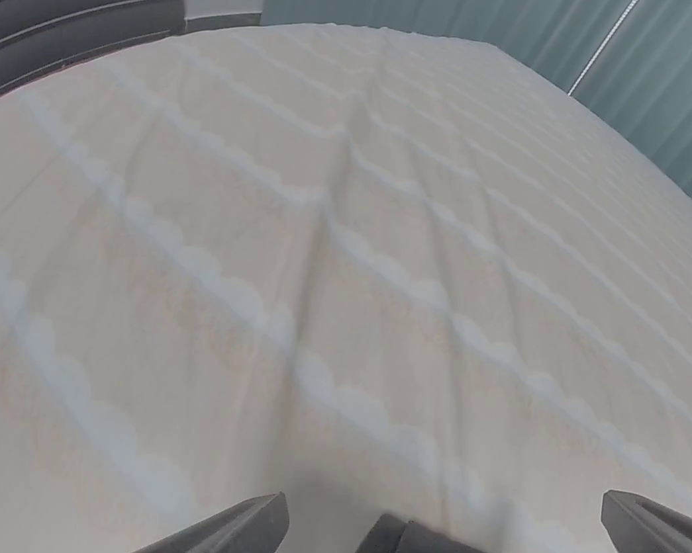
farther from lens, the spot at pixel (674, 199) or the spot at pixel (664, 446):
The spot at pixel (674, 199).
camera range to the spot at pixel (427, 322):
173 millimetres.
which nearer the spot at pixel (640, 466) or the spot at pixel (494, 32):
The spot at pixel (640, 466).
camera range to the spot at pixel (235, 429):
121 millimetres.
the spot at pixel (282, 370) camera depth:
141 millimetres.
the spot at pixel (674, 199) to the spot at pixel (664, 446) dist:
814 millimetres.
